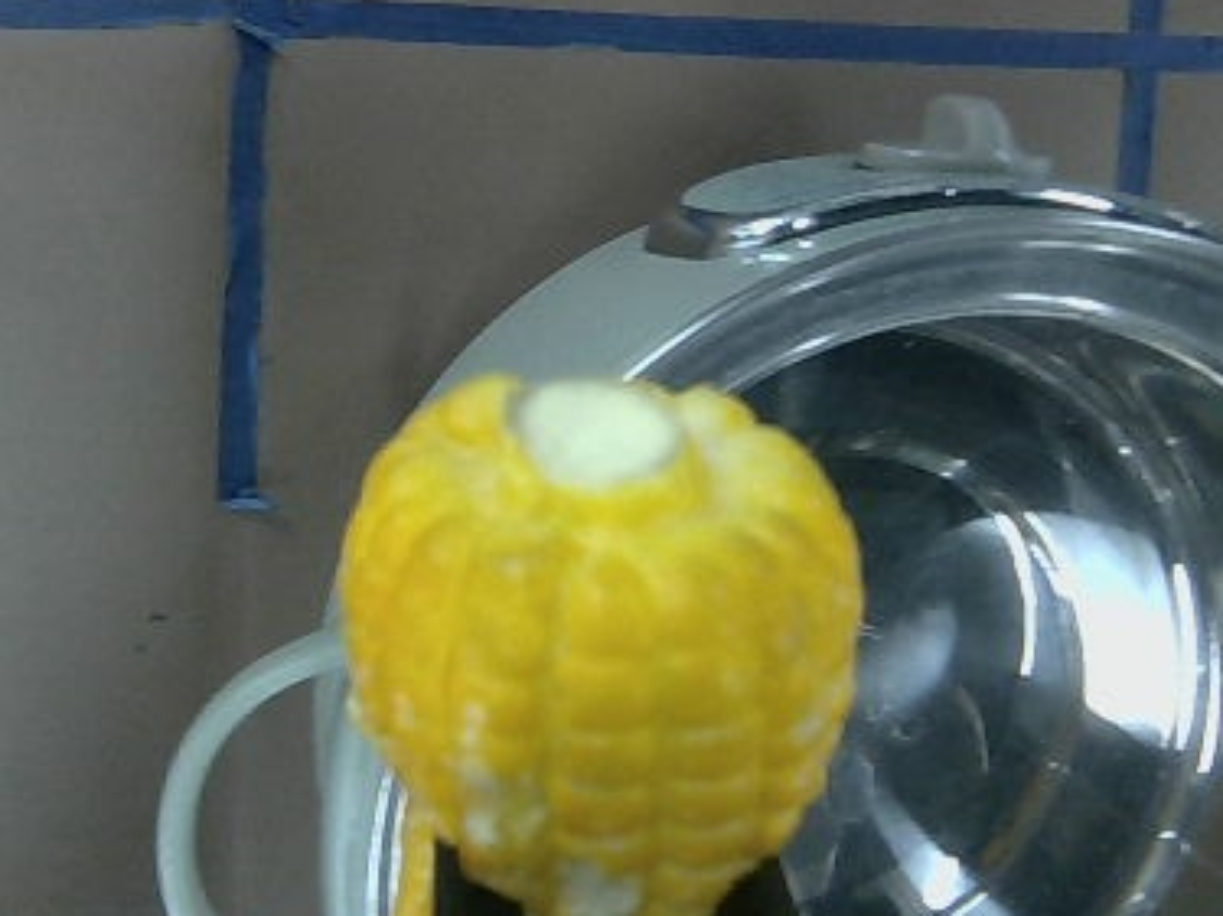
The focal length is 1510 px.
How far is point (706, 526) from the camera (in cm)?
12.7
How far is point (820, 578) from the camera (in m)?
0.13
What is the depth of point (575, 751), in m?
0.12
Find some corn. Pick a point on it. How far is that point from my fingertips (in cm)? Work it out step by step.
Where the fingertips would meet: pixel (592, 870), depth ≈ 16.0 cm
Corn: pixel (601, 581), depth ≈ 12.3 cm
Forward = object depth − fingertip depth = 12.3 − 16.0 = -3.7 cm
Right of the fingertips ≈ -0.2 cm
Down from the fingertips ≈ -3.7 cm
Straight-line distance = √(forward² + right² + down²) = √((-3.7)² + (-0.2)² + (-3.7)²) = 5.2 cm
